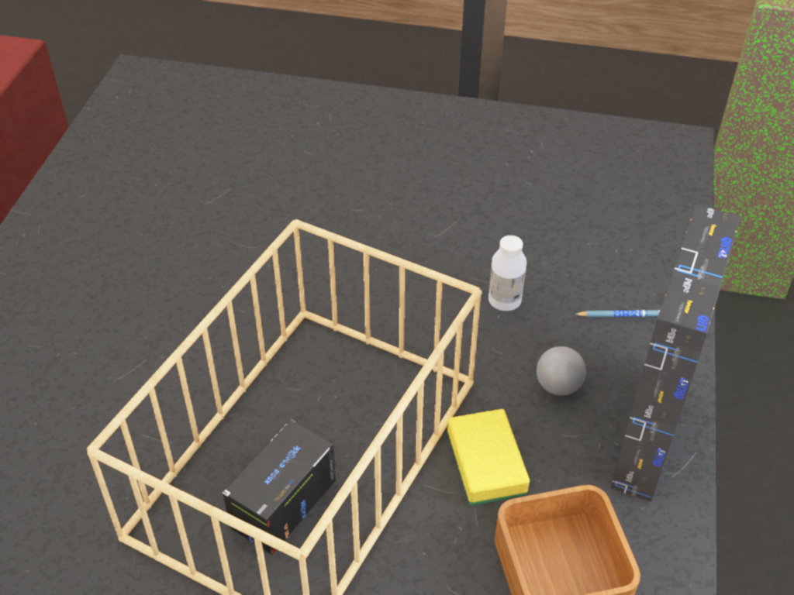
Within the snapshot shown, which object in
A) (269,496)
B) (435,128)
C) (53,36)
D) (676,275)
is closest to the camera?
(676,275)

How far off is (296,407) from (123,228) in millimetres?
446

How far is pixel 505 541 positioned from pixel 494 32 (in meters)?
1.863

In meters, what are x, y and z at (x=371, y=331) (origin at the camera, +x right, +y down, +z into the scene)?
(-0.035, 0.048, 1.437)

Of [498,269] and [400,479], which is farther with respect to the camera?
[498,269]

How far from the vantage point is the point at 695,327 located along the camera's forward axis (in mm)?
1033

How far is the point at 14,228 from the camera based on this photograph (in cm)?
158.0

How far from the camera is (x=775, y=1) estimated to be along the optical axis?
2.182 m

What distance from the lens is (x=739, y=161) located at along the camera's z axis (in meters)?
2.454

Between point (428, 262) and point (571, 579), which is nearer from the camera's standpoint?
point (571, 579)

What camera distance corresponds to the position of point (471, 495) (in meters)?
1.228

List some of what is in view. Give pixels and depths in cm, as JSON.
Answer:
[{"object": "sponge", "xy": [487, 457], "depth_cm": 125.5}]

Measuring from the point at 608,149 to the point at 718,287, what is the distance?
0.691 m

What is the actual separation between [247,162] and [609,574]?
88.9 centimetres

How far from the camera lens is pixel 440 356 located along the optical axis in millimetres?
1191

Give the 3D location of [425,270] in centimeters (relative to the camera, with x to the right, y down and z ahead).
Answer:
(3.5, -3.3, 126.5)

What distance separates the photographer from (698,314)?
3.426ft

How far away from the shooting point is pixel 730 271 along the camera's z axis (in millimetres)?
2701
